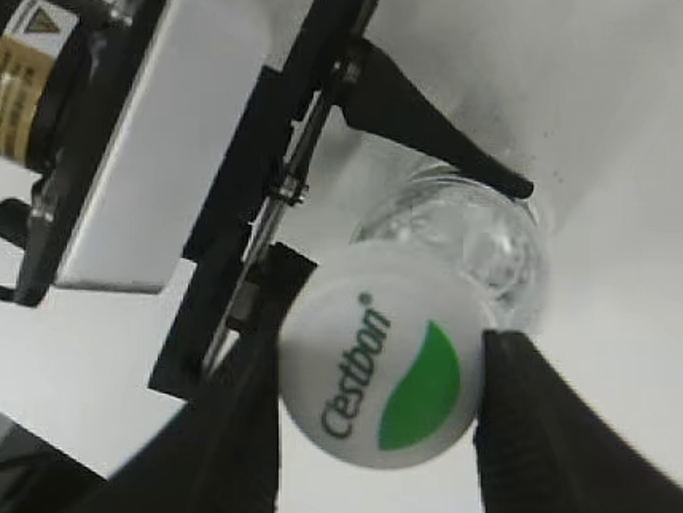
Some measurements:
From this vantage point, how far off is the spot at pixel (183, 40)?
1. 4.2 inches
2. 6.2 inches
2
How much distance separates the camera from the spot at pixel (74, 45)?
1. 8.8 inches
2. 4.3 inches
1
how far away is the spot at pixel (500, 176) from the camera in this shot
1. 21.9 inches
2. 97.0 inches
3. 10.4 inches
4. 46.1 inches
3
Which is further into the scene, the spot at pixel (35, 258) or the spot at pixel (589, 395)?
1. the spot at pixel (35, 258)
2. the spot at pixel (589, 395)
2
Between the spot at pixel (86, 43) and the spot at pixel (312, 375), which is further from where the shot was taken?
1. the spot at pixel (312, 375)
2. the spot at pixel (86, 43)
2
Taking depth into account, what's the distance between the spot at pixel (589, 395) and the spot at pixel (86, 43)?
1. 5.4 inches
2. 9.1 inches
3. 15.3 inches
2
